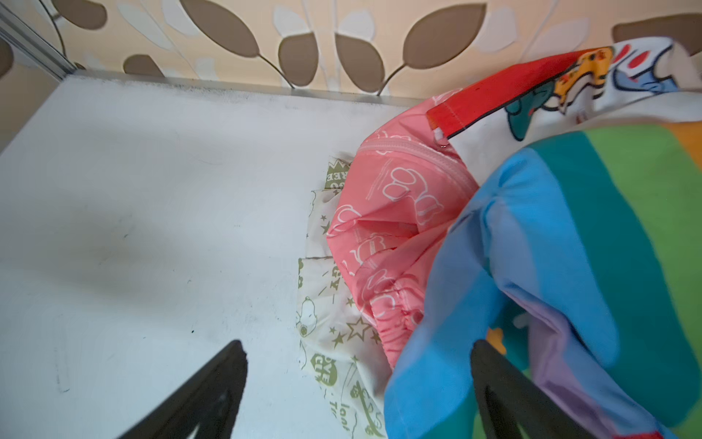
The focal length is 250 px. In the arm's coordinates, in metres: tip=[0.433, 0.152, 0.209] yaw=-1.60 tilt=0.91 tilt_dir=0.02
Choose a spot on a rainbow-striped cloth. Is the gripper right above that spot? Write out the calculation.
Rainbow-striped cloth: at (571, 250)
Spot straight below the gripper: (362, 344)
Gap right in the image: about 0.114 m
Gap up in the image: about 0.042 m
Image right, in the arm's axes = (cos(yaw), sin(yaw)) = (cos(-1.60), sin(-1.60)) = (-0.029, -1.000)
Image up, in the arm's axes = (-sin(yaw), cos(yaw)) = (1.000, -0.029)
Move = gap right * image right + gap up * image up = 0.114 * (-0.029, -1.000) + 0.042 * (1.000, -0.029) = (0.039, -0.115) m
Target = tip + move = (0.433, 0.152) + (0.039, -0.115) = (0.472, 0.037) m
Length of the move = sqrt(0.039^2 + (-0.115)^2) = 0.121 m
Lined up (within 0.02 m)? 0.121 >= 0.02, so no
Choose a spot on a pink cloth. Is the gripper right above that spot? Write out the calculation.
Pink cloth: at (410, 186)
Spot straight below the gripper: (362, 344)
Gap right in the image: about 0.049 m
Gap up in the image: about 0.125 m
Image right, in the arm's axes = (cos(yaw), sin(yaw)) = (cos(-1.60), sin(-1.60)) = (-0.029, -1.000)
Image up, in the arm's axes = (-sin(yaw), cos(yaw)) = (1.000, -0.029)
Move = gap right * image right + gap up * image up = 0.049 * (-0.029, -1.000) + 0.125 * (1.000, -0.029) = (0.124, -0.053) m
Target = tip + move = (0.433, 0.152) + (0.124, -0.053) = (0.557, 0.099) m
Length of the move = sqrt(0.124^2 + (-0.053)^2) = 0.135 m
Lined up (within 0.02 m)? 0.135 >= 0.02, so no
